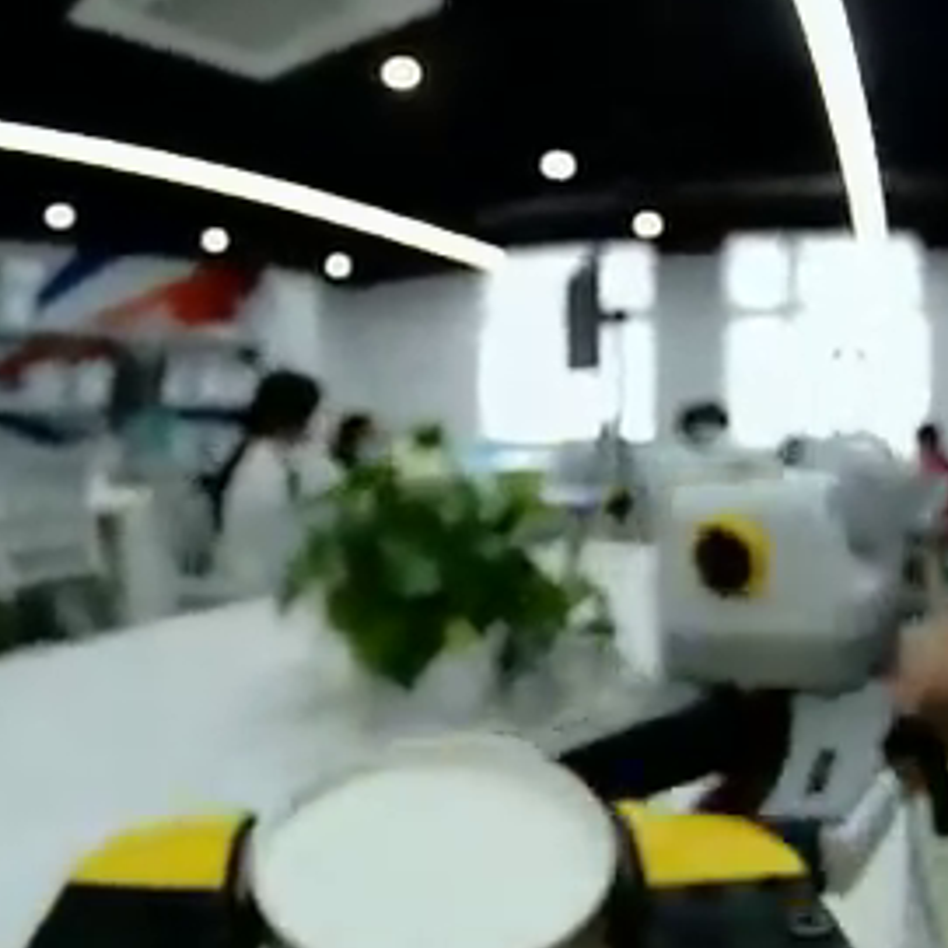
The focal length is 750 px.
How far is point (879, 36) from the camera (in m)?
2.449
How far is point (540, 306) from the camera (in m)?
6.011
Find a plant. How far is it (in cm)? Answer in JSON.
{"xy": [425, 557], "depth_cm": 81.1}
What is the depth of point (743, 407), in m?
5.281
